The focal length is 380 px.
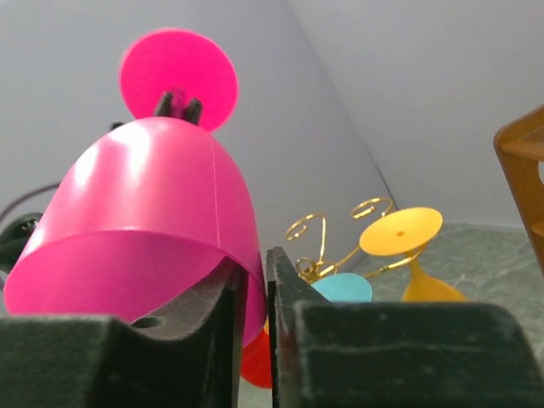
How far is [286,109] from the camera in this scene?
0.90 metres

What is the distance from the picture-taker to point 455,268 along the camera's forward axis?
2.520 feet

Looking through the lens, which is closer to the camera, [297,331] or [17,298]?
[297,331]

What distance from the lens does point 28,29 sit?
678 mm

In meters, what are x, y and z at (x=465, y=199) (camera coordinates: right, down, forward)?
(0.444, -0.011, 0.853)

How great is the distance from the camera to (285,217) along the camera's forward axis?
2.961 ft

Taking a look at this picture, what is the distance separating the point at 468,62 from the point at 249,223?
2.234 feet

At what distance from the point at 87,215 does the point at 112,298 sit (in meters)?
0.05

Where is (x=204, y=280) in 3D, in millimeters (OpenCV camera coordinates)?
(-19, 21, 103)

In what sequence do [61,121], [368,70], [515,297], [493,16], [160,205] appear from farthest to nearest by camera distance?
[368,70] > [61,121] > [515,297] > [493,16] > [160,205]

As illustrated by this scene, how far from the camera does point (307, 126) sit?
0.93 meters

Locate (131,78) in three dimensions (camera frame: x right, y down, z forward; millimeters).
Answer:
(-85, -76, 225)

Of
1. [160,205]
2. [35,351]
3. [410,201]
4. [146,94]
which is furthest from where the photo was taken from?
[410,201]

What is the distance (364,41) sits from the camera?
0.80 meters

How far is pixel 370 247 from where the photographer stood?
0.33 meters

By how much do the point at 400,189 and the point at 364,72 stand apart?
334 millimetres

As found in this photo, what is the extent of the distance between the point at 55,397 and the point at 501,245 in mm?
873

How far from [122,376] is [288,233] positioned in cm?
87.7

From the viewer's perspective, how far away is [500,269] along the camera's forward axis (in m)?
0.70

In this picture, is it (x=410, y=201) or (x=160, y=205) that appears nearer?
(x=160, y=205)

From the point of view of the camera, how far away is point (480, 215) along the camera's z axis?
0.85 meters

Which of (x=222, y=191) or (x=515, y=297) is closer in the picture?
(x=222, y=191)

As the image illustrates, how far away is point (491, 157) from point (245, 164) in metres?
0.51
